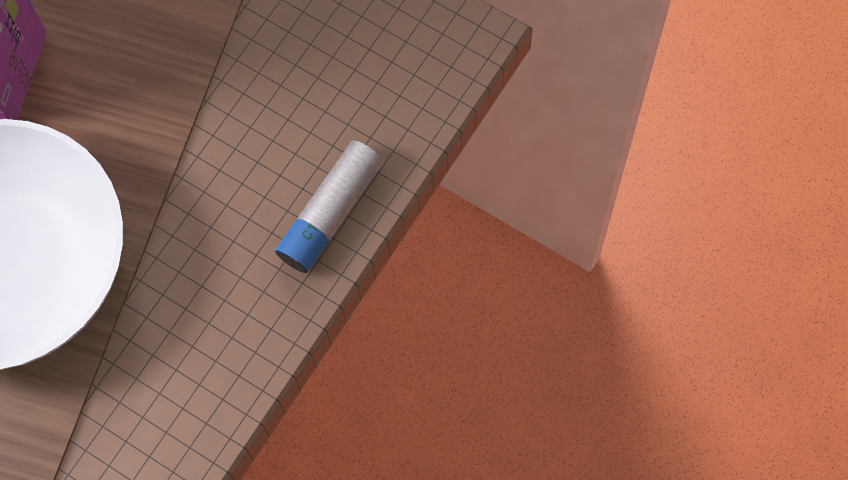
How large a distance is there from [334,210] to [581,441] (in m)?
0.877

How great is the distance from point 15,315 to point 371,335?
34.75 inches

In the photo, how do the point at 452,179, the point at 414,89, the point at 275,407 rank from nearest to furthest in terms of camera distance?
the point at 275,407 < the point at 414,89 < the point at 452,179

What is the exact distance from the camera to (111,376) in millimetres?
709

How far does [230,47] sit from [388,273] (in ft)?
2.800

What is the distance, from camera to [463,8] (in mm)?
767

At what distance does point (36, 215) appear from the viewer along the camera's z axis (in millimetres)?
729

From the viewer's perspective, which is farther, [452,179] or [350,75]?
[452,179]

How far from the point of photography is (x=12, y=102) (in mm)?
738

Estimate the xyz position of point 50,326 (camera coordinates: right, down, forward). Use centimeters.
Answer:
(-17.1, 3.9, 70.6)

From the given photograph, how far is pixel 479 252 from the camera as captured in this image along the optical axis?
161.0 centimetres

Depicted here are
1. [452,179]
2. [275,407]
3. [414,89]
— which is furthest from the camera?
[452,179]

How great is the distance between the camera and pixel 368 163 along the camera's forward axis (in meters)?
0.724

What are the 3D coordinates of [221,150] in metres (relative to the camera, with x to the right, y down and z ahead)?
(-0.098, -0.043, 0.745)

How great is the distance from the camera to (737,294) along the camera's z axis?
1589 millimetres

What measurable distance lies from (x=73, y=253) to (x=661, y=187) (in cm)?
99.9

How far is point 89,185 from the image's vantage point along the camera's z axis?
0.716 meters

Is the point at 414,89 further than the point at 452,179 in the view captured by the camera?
No

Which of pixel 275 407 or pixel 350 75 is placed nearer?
pixel 275 407

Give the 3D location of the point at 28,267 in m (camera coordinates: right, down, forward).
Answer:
(-0.184, 0.013, 0.720)

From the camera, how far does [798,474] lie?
1528 mm

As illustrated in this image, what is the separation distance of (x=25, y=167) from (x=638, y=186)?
39.13 inches

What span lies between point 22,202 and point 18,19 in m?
0.086
